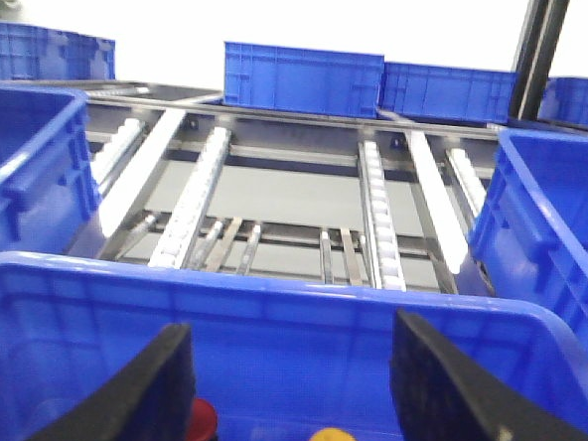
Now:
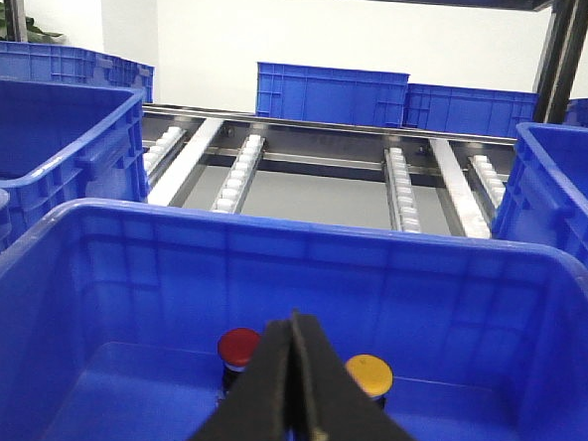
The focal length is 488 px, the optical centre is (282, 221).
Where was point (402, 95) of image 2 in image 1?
[378, 77]
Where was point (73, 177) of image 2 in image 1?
[0, 210]
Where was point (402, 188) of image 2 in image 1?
[376, 190]
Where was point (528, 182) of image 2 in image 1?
[510, 203]
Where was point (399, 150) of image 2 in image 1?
[374, 145]
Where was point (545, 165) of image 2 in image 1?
[527, 186]
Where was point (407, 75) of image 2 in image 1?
[383, 56]
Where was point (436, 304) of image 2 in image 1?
hidden
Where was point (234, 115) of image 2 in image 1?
[198, 105]
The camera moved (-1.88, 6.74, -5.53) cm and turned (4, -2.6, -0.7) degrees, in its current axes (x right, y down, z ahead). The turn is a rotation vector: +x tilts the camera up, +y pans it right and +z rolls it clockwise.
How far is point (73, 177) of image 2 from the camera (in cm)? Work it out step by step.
In image 1: (0, 210)
Lens distortion: small
With the camera's turn undone = (0, 210) rotated by (-4, 2.6, 0.7) degrees = (29, 241)
Parallax in y = 241 - 177 = 64 px
Pixels from centre = 241 - 221 = 20 px
Depth = (focal length · move down - pixels from centre · move ahead) / parallax = (488 · 6.74 - 20 · (-5.53)) / 64 = (3289.12 - (-110.6)) / 64 = 3399.72 / 64 = 53.1 cm
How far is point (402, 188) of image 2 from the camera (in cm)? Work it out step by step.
In image 1: (376, 190)
Lens distortion: small
With the camera's turn undone = (376, 190) rotated by (-4, 2.6, 0.7) degrees = (399, 225)
Parallax in y = 225 - 188 = 37 px
Pixels from centre = 225 - 221 = 4 px
Depth = (focal length · move down - pixels from centre · move ahead) / parallax = (488 · 6.74 - 4 · (-5.53)) / 37 = (3289.12 - (-22.12)) / 37 = 3311.24 / 37 = 89.5 cm
